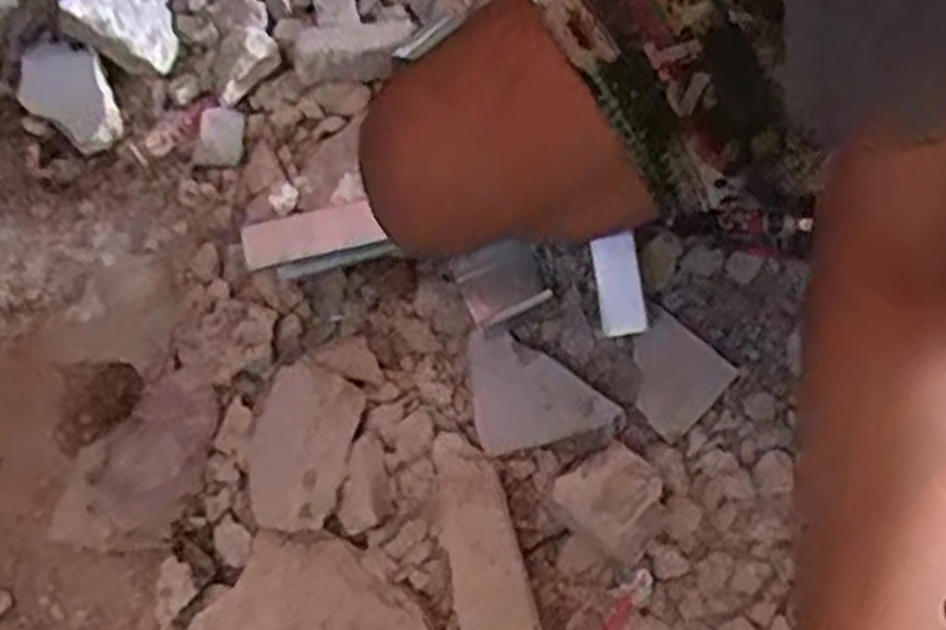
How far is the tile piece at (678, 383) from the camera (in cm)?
76.8
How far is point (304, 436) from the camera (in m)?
0.720
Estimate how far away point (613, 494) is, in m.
0.702
